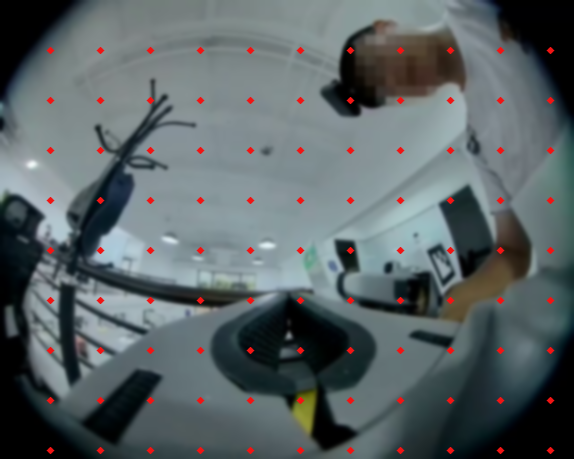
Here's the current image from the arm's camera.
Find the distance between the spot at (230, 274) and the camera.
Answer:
6.33 metres, roughly.
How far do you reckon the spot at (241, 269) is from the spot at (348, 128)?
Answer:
roughly 6.92 metres
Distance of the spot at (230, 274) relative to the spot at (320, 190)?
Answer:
My estimate is 5.69 metres.
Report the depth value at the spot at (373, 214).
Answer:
Estimated at 3.91 metres.
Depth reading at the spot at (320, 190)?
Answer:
Roughly 3.92 metres from the viewpoint.
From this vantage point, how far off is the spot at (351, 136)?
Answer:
About 2.48 metres.
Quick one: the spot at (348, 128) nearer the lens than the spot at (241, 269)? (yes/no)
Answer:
yes
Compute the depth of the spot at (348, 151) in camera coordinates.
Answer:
2.83 metres.
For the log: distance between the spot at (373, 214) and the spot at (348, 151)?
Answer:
Close to 2.20 metres.
